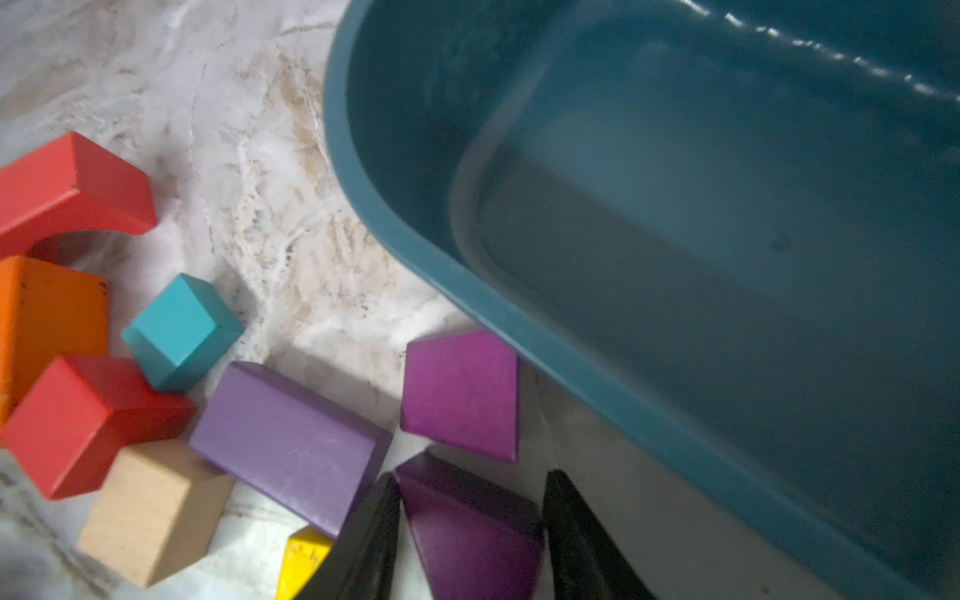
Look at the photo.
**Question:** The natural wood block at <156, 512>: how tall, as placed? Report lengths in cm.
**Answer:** 2.0

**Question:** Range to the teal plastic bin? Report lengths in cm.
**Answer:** 11.5

